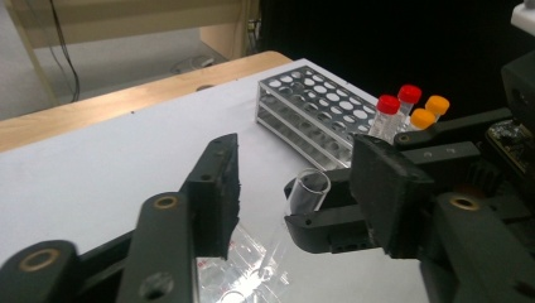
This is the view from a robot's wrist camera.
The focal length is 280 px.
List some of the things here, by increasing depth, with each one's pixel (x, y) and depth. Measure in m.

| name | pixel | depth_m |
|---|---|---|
| clear plastic bag | [234, 279] | 0.189 |
| test tube rack | [309, 110] | 0.361 |

